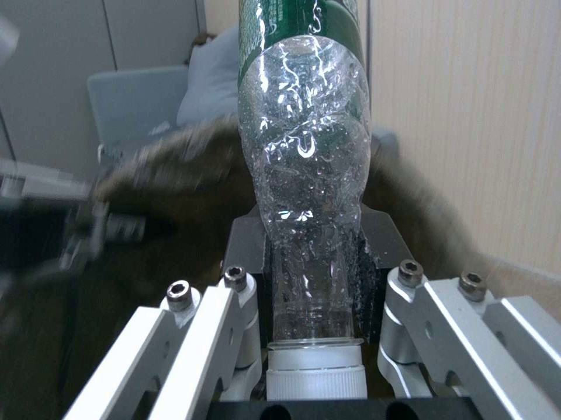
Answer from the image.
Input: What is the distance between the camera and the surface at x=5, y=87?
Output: 128.9 centimeters.
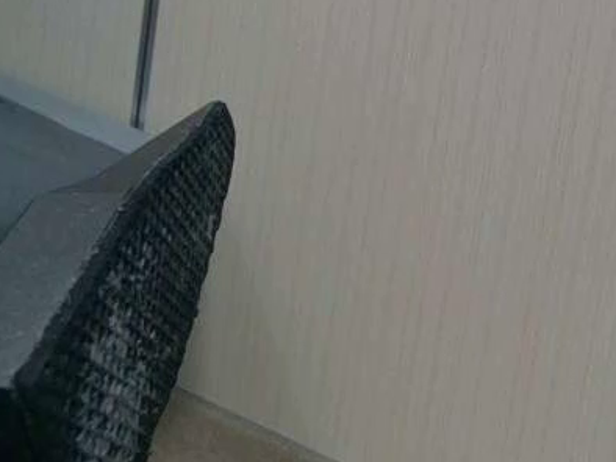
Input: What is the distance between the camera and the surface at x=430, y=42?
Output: 98.3 centimeters.
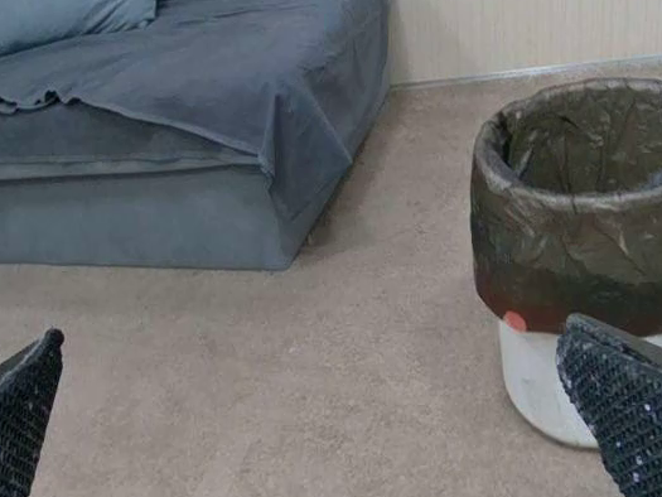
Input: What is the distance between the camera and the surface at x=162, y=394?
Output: 91.1 centimeters.
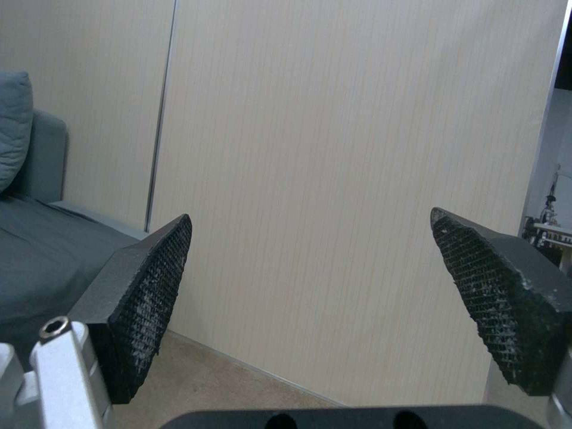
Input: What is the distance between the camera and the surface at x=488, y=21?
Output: 87.2 centimeters.
